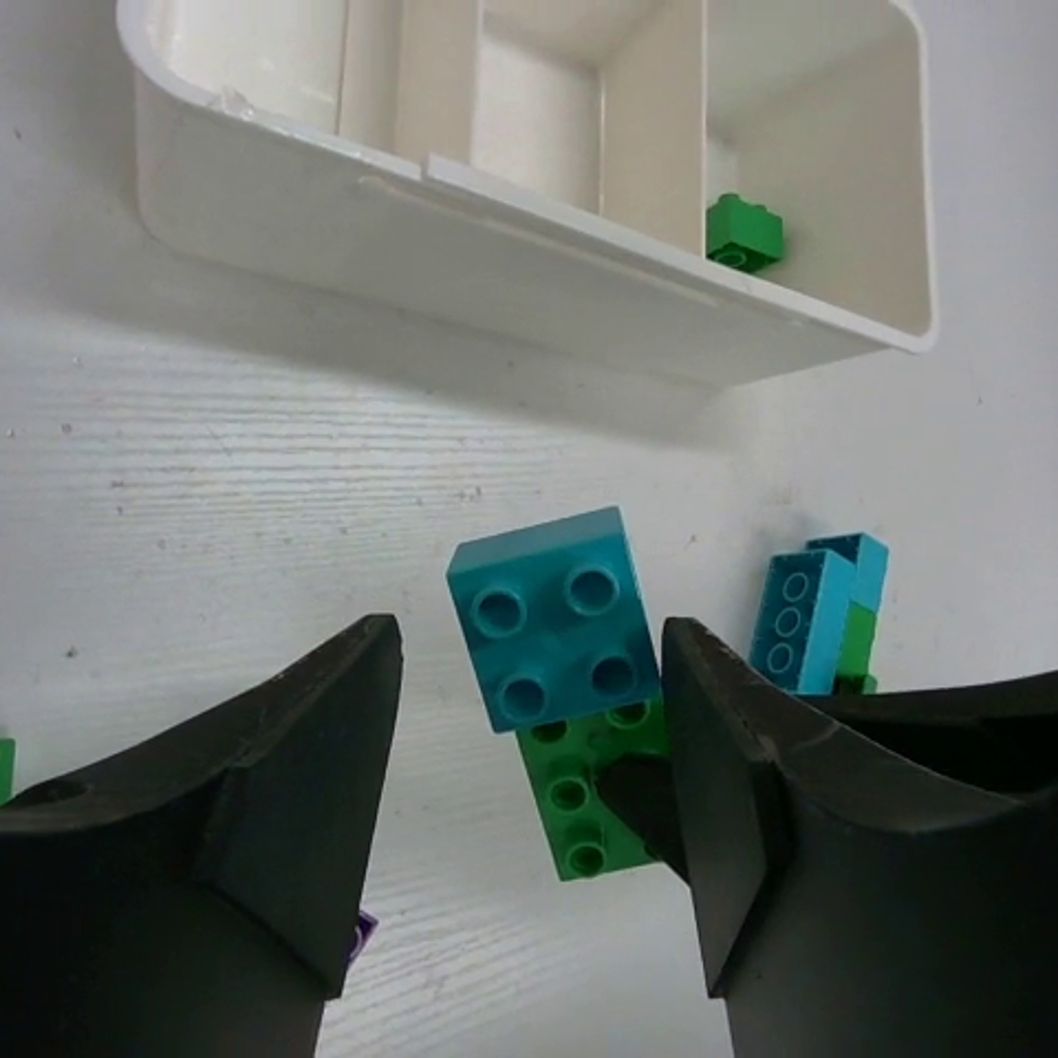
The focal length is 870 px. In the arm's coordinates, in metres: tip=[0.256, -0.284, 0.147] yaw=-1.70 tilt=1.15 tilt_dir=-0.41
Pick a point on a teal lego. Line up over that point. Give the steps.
Teal lego: pixel (554, 622)
Where the gripper would land: (541, 635)
Error right in the picture ≈ 0.002 m
Error up in the picture ≈ 0.002 m
Picture right, in the arm's axes = (cos(yaw), sin(yaw)) = (cos(-1.70), sin(-1.70)) = (-0.129, -0.992)
Picture up, in the arm's axes = (-sin(yaw), cos(yaw)) = (0.992, -0.129)
Move = error right × picture right + error up × picture up = 0.002 × (-0.129, -0.992) + 0.002 × (0.992, -0.129) = (0.002, -0.002) m
New position = tip + move = (0.256, -0.284) + (0.002, -0.002) = (0.258, -0.286) m
Distance to move = √(0.002² + (-0.002)²) = 0.003 m
Already lined up (within 0.02 m)? 0.003 < 0.02, so yes
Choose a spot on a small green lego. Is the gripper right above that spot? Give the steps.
Small green lego: pixel (567, 750)
Where the gripper would land: (541, 635)
Error right in the picture ≈ 0.019 m
Error up in the picture ≈ -0.021 m
Picture right, in the arm's axes = (cos(yaw), sin(yaw)) = (cos(-1.70), sin(-1.70)) = (-0.129, -0.992)
Picture up, in the arm's axes = (-sin(yaw), cos(yaw)) = (0.992, -0.129)
Move = error right × picture right + error up × picture up = 0.019 × (-0.129, -0.992) + (-0.021) × (0.992, -0.129) = (-0.023, -0.016) m
New position = tip + move = (0.256, -0.284) + (-0.023, -0.016) = (0.233, -0.300) m
Distance to move = √((-0.023)² + (-0.016)²) = 0.028 m
Lined up (within 0.02 m)? 0.028 ≥ 0.02, so no
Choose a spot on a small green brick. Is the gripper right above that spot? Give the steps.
Small green brick: pixel (862, 618)
Where the gripper would land: (541, 635)
Error right in the picture ≈ 0.227 m
Error up in the picture ≈ 0.022 m
Picture right, in the arm's axes = (cos(yaw), sin(yaw)) = (cos(-1.70), sin(-1.70)) = (-0.129, -0.992)
Picture up, in the arm's axes = (-sin(yaw), cos(yaw)) = (0.992, -0.129)
Move = error right × picture right + error up × picture up = 0.227 × (-0.129, -0.992) + 0.022 × (0.992, -0.129) = (-0.007, -0.228) m
New position = tip + move = (0.256, -0.284) + (-0.007, -0.228) = (0.249, -0.512) m
Distance to move = √((-0.007)² + (-0.228)²) = 0.228 m
Lined up (within 0.02 m)? 0.228 ≥ 0.02, so no
